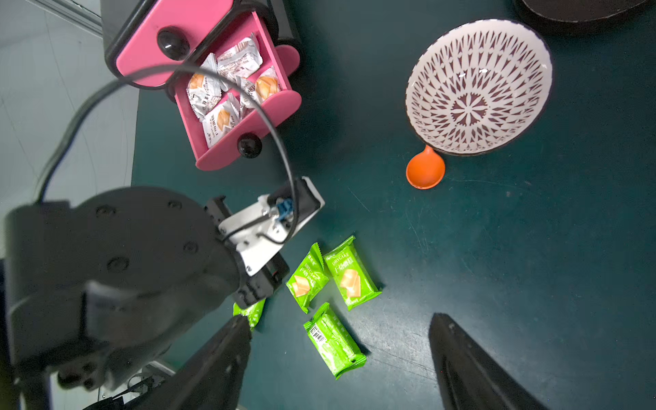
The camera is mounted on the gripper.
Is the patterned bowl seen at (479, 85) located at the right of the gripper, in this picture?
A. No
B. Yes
B. Yes
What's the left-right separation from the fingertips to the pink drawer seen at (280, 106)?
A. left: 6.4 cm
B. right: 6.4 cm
A. left: 6.4 cm
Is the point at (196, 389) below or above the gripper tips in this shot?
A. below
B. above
A. below
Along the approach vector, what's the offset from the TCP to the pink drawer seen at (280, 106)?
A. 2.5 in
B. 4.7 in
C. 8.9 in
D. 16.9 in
C. 8.9 in
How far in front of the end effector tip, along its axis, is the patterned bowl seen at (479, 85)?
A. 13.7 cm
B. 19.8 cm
B. 19.8 cm
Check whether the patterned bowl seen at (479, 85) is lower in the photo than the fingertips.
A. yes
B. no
B. no
